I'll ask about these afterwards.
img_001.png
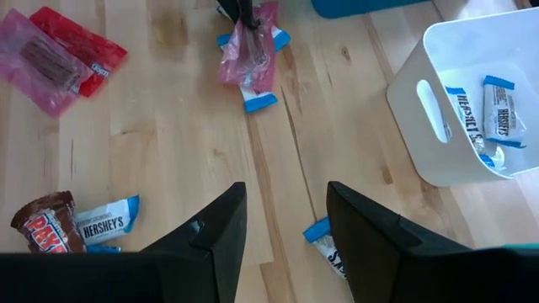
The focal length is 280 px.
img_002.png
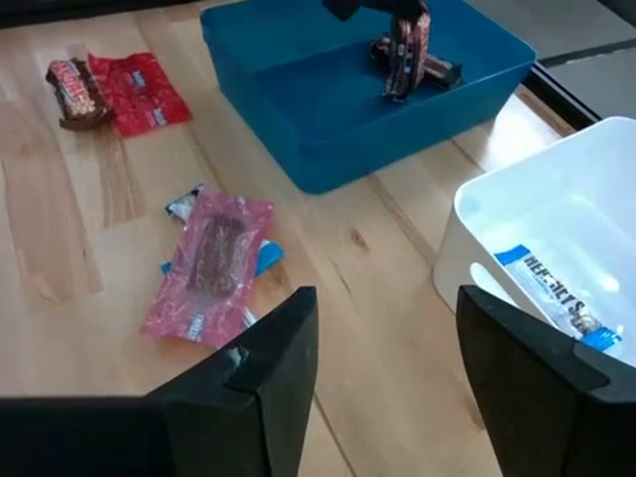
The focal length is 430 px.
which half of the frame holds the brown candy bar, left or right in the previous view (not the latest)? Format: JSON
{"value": "left"}

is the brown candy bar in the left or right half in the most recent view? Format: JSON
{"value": "left"}

